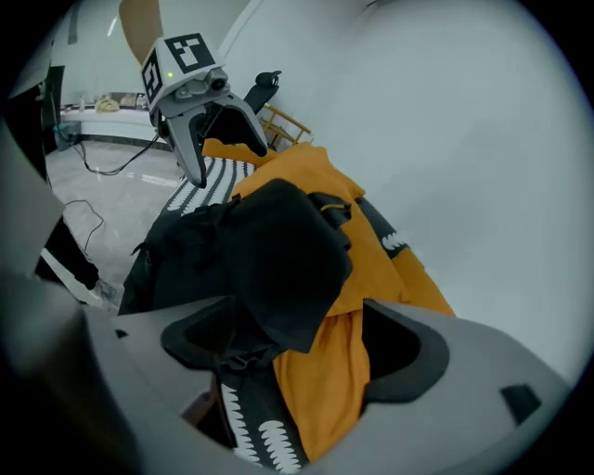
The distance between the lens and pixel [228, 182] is 58.2 cm.
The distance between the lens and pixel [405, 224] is 35.3 cm.
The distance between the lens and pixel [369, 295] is 20.2 cm.
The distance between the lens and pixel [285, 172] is 36.0 cm.
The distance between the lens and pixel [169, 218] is 33.2 cm.
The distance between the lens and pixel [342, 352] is 20.4 cm.
